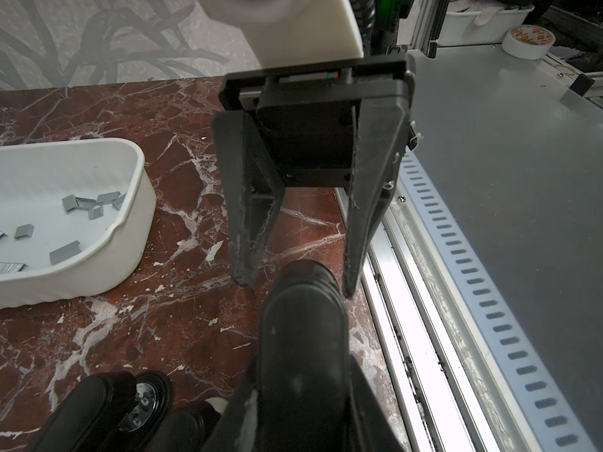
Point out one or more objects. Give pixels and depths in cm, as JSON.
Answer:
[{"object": "stapler", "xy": [303, 320], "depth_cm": 7.4}, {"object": "staples", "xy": [80, 203], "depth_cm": 31.9}]

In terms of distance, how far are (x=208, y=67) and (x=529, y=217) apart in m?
0.646

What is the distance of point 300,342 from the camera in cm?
7.3

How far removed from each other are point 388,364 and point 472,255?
149 millimetres

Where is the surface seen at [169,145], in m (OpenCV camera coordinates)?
(-0.202, -0.115, 0.391)

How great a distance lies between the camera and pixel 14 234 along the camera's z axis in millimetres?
294

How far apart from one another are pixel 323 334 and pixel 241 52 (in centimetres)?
64.2

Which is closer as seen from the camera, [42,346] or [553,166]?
[42,346]

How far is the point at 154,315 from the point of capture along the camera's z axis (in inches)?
9.59

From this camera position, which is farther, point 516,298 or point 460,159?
point 460,159

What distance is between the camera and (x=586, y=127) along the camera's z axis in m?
0.409

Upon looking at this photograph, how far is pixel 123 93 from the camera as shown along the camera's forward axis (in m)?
0.480

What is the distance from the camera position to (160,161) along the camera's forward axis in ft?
1.213

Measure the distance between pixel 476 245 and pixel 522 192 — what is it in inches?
4.68

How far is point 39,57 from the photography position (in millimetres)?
520

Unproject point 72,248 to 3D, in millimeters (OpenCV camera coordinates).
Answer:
(-246, 23, 277)

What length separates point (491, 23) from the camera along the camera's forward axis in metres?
0.565

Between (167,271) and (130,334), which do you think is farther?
(167,271)
